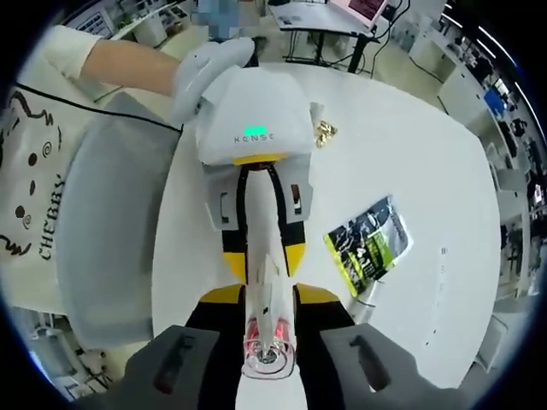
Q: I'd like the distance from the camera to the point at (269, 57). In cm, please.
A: 126.0
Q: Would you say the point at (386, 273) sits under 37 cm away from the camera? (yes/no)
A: Yes.
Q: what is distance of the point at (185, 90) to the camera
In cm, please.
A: 7.0
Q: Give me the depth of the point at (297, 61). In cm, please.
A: 128.4
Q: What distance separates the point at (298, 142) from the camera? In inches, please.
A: 3.2
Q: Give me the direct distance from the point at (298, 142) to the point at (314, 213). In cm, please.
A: 21.5
